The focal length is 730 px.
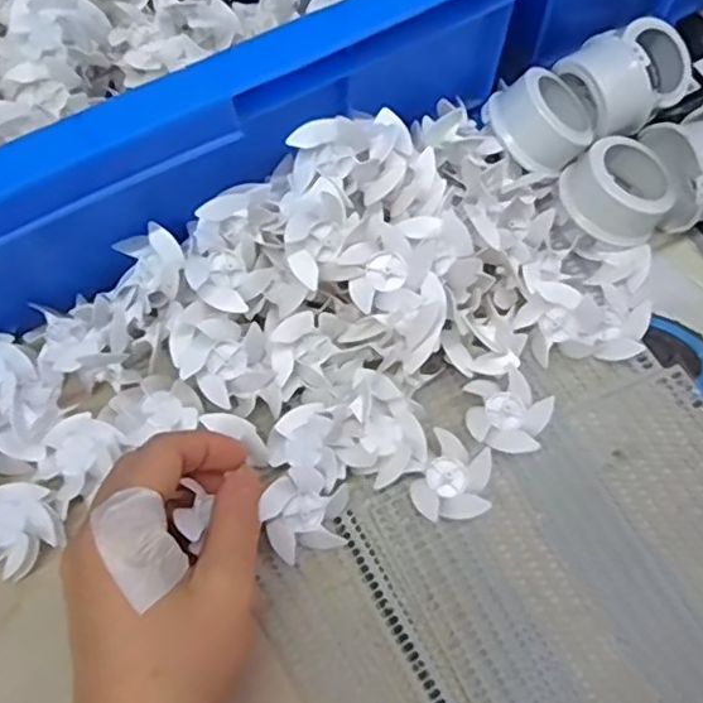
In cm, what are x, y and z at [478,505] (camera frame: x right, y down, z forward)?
(5.5, 6.6, 31.6)

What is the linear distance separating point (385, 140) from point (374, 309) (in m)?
0.077

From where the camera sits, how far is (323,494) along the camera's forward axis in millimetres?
323

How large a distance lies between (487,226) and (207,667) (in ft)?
0.691

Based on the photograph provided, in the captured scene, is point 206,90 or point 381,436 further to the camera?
point 381,436

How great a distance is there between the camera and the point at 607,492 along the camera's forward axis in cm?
33.0

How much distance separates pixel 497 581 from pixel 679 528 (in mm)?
85

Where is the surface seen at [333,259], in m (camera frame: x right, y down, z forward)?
(-0.008, -0.040, 0.317)

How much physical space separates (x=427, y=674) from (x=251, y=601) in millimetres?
90

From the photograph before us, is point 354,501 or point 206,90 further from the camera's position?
point 354,501

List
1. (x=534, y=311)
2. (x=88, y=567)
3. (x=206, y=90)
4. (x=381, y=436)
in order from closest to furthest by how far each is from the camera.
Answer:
(x=88, y=567) → (x=206, y=90) → (x=381, y=436) → (x=534, y=311)

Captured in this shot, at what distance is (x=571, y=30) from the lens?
39.8 cm

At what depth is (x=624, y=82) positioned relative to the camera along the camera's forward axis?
359 millimetres

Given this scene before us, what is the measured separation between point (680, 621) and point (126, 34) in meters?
0.386

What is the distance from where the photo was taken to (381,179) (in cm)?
33.3

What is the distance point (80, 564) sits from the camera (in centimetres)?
25.0

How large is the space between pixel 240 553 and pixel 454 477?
0.106m

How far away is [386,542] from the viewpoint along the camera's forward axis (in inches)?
12.69

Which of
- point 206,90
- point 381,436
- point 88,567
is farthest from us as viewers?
point 381,436

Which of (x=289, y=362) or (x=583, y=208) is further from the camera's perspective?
(x=583, y=208)

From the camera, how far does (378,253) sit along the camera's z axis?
32.1 centimetres

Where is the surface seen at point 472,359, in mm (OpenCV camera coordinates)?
(56, 3, 340)

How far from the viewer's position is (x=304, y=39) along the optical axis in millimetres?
286
